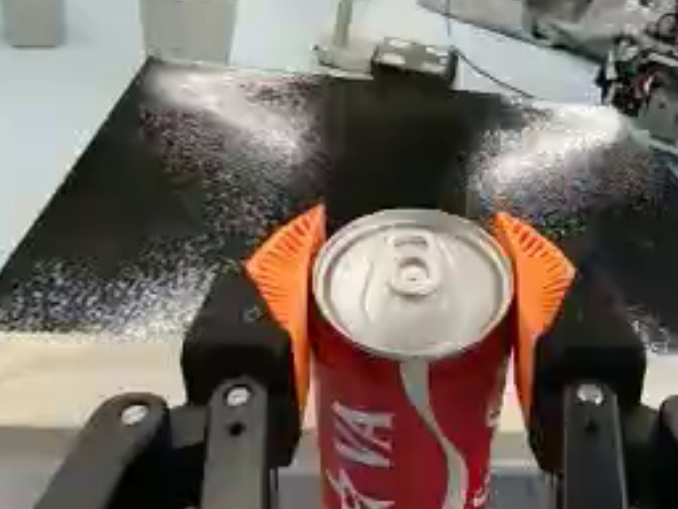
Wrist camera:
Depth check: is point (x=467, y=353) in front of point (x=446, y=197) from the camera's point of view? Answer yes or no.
yes
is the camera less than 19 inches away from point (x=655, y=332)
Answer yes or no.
yes
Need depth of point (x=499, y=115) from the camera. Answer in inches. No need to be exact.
23
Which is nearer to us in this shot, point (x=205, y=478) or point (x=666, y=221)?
point (x=205, y=478)
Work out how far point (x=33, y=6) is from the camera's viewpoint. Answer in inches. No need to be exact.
91
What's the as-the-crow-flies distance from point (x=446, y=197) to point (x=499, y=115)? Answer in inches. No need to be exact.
6
